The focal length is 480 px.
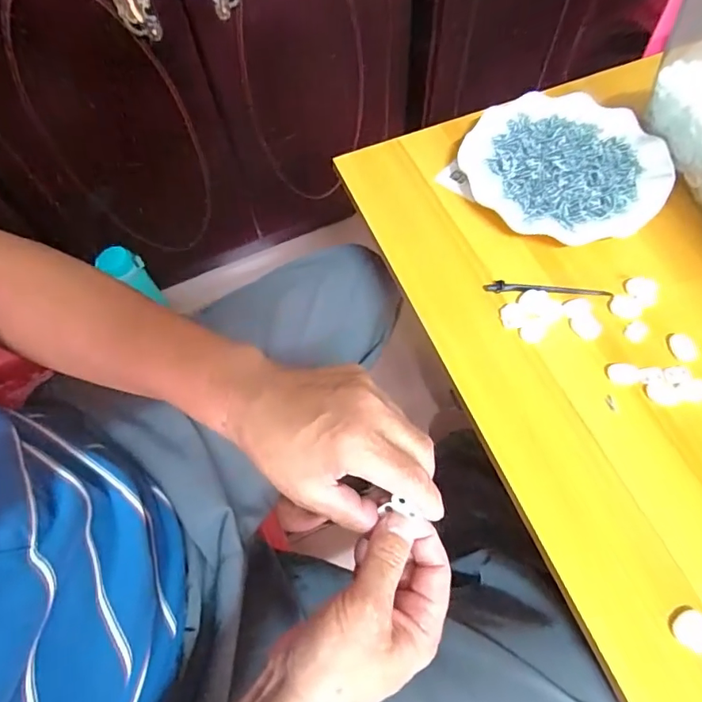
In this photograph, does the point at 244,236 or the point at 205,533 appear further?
the point at 244,236

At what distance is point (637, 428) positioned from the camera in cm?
35.8

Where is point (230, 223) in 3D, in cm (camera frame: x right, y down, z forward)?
(-24.6, -26.1, 96.8)

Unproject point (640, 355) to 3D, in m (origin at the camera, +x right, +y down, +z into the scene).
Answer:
(0.233, 0.003, 0.383)

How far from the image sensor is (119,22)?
589mm

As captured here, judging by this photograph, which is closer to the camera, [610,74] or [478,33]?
[610,74]

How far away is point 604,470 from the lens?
0.35m

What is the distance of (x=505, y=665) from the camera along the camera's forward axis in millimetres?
324

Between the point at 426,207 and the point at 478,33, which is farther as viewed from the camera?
the point at 478,33

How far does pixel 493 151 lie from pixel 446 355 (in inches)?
8.48

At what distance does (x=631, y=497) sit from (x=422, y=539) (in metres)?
0.16

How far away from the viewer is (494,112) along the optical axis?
49.3 cm

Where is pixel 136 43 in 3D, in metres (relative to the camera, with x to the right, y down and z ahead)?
(-0.277, -0.397, 0.614)

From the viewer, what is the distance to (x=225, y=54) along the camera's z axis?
69.9cm

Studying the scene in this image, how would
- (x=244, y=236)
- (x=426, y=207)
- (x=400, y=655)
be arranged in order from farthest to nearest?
(x=244, y=236), (x=426, y=207), (x=400, y=655)

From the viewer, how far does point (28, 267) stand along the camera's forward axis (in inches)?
12.21

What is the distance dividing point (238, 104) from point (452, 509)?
0.71m

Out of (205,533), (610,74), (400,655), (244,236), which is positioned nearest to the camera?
(400,655)

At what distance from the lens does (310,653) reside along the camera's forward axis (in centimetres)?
24.8

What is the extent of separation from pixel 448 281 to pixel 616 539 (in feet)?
0.78

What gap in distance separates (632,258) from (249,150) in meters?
0.69

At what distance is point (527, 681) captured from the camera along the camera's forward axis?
315mm

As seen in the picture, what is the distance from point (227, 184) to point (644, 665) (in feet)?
2.97
